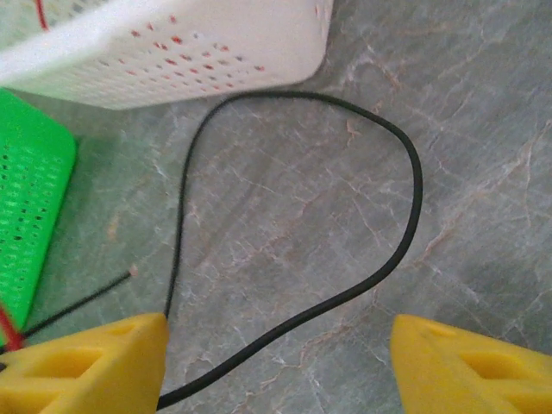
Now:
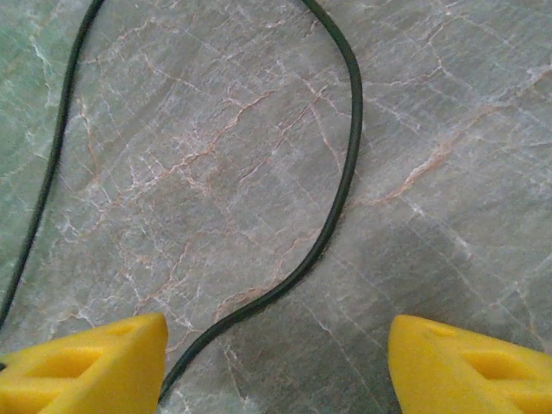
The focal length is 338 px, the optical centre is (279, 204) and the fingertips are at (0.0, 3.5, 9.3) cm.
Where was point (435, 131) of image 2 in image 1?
[443, 212]
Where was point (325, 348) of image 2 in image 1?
[382, 374]
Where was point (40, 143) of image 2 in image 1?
[165, 234]
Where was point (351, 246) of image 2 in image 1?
[392, 299]
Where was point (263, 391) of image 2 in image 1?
[341, 408]
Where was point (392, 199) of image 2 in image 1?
[418, 263]
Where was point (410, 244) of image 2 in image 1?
[434, 295]
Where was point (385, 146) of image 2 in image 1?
[408, 225]
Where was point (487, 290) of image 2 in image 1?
[494, 326]
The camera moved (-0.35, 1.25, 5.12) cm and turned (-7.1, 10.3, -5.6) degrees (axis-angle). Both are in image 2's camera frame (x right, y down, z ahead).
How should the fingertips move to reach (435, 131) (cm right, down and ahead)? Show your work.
Match in image 1: (443, 212)
Lens distortion: small
With the camera's turn undone = (443, 212) rotated by (7.1, -10.3, 5.6) degrees = (374, 183)
Parallax in x = 374 − 435 = -61 px
Pixels from centre = 374 − 279 = 95 px
Depth = (focal length × move right − pixels from centre × move ahead) ÷ parallax = (338 × (-0.35) − 95 × 5.12) ÷ (-61) = (-118.3 − 486.4) ÷ (-61) = -604.7 ÷ (-61) = 9.9 cm
Right of the camera = (x − centre x) × depth ÷ focal length = (435 − 279) × 9.9 ÷ 338 = 4.6 cm
Down from the camera = (y − centre y) × depth ÷ focal length = (131 − 204) × 9.9 ÷ 338 = -2.1 cm
From the fingertips = (right, down, depth) − fingertips = (4.6, -2.1, 9.9) − (0.0, 3.5, 9.3) = (4.6, -5.6, 0.6) cm
Between the fingers? no
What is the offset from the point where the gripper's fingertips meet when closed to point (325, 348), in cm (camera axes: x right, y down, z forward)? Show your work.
Match in image 1: (382, 374)
Lens distortion: small
With the camera's turn undone = (382, 374) rotated by (7.1, -10.3, 5.6) degrees = (301, 325)
Parallax in x = 301 − 325 = -24 px
Pixels from centre = 301 − 279 = 22 px
Depth = (focal length × move right − pixels from centre × move ahead) ÷ parallax = (338 × (-0.35) − 22 × 5.12) ÷ (-24) = (-118.3 − 112.64) ÷ (-24) = -230.94 ÷ (-24) = 9.6 cm
Right of the camera = (x − centre x) × depth ÷ focal length = (325 − 279) × 9.6 ÷ 338 = 1.3 cm
Down from the camera = (y − centre y) × depth ÷ focal length = (348 − 204) × 9.6 ÷ 338 = 4.1 cm
From the fingertips = (right, down, depth) − fingertips = (1.3, 4.1, 9.6) − (0.0, 3.5, 9.3) = (1.3, 0.6, 0.3) cm
Between the fingers? yes
